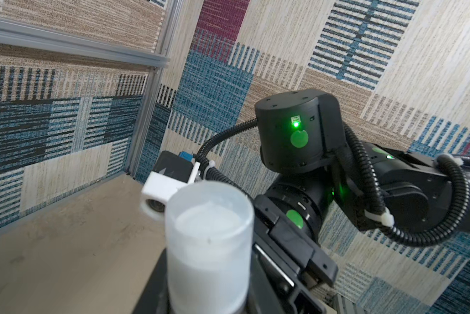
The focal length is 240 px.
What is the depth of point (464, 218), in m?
0.215
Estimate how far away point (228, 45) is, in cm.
68.2
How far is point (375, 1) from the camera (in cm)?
53.8
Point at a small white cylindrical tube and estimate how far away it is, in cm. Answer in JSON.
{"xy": [208, 212], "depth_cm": 6.7}
